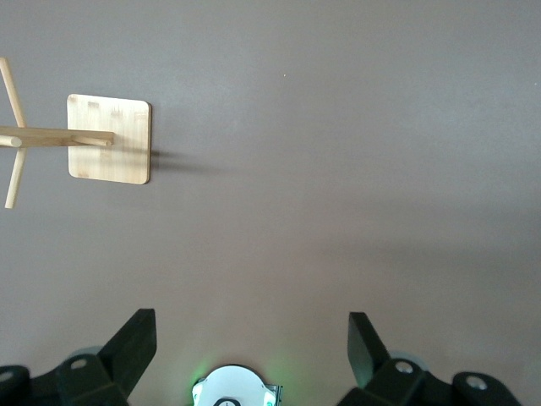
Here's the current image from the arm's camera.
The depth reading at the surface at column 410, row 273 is 669 millimeters.
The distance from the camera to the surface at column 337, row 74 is 601 millimeters.
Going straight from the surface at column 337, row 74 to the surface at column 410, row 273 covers 419 millimeters.
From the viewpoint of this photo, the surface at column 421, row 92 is 600 millimeters away.
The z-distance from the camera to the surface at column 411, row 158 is 624 millimeters.
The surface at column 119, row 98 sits 627 millimeters from the camera.
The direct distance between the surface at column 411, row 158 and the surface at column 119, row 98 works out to 572 millimeters.
